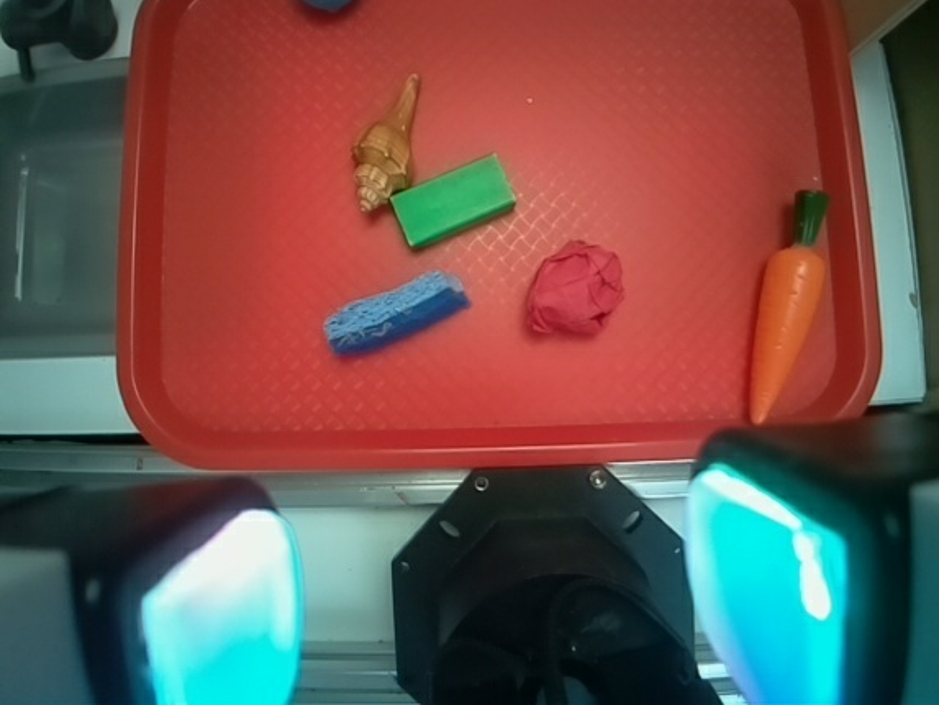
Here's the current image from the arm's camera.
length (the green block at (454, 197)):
6.1 cm
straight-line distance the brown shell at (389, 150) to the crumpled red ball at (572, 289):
11.7 cm
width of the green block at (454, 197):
3.1 cm
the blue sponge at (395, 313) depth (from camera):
26.6 cm
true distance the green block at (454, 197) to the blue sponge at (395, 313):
7.0 cm
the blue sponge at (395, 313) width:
2.5 cm
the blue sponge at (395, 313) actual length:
7.2 cm
